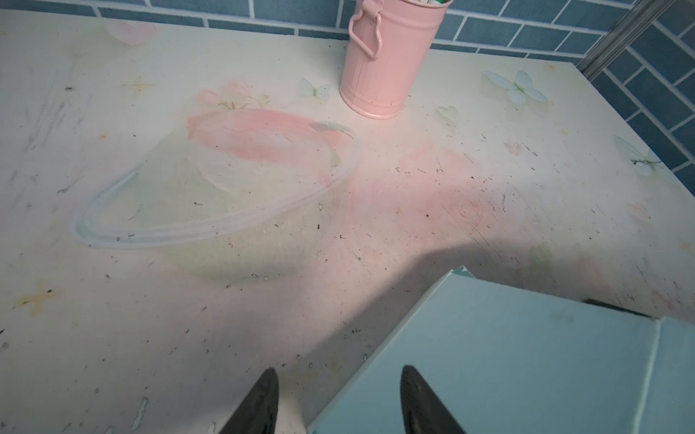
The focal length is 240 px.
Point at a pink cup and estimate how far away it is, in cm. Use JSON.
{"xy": [392, 28], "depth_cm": 23.9}
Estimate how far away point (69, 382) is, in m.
0.157
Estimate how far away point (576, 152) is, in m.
0.383
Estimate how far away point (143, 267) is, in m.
0.194
